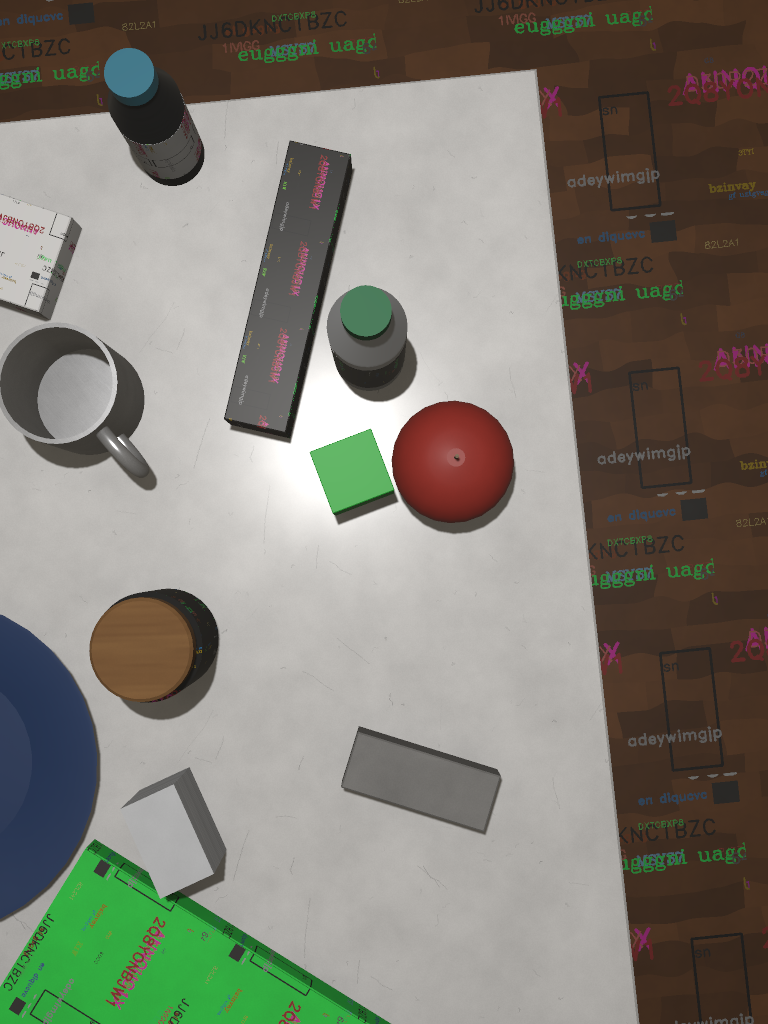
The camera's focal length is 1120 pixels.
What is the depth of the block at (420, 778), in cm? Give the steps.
Real size ≈ 10.2 cm
Opposite edges: (349, 756), (492, 801)
Apparent size = √((492 - 349)² + (801 - 756)²) = 150 px
Distance from the camera = focal length × real size / apparent size = 1120 × 10.2 / 150 = 76.2 cm
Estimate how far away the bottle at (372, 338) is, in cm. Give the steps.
Real size ≈ 4.8 cm
Opposite edges: (328, 338), (406, 338)
Apparent size = 406 - 328 = 78 px
Distance from the camera = focal length × real size / apparent size = 1120 × 4.8 / 78 = 68.9 cm
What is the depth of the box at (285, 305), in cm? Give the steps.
Real size ≈ 19.9 cm
Opposite edges: (256, 430), (322, 148)
Apparent size = √((322 - 256)² + (430 - 148)²) = 290 px
Distance from the camera = focal length × real size / apparent size = 1120 × 19.9 / 290 = 76.9 cm
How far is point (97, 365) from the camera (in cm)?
79.5
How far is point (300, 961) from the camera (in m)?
0.783
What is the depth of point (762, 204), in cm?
148.9
